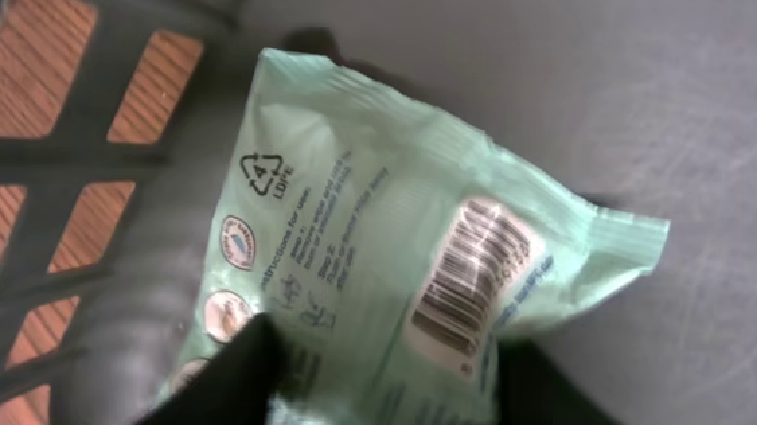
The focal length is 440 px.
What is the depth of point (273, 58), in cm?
9.2
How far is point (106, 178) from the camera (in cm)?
9.7
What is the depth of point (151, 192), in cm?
10.9
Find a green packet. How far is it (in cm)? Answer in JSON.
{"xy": [413, 249], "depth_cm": 7.8}
